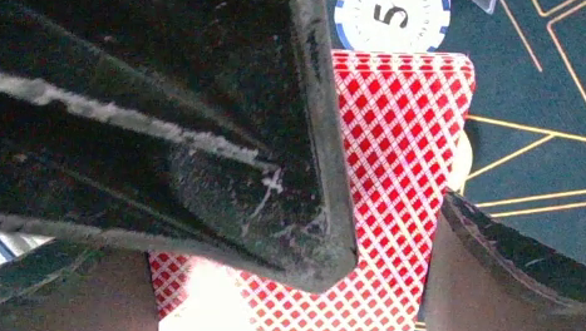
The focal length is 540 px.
| shallower of the point at (442, 278) and the point at (158, 72) | the point at (158, 72) |
| distance camera to the point at (163, 306) | 13 centimeters |
| distance between the point at (163, 306) and the point at (442, 278) | 6 centimeters |
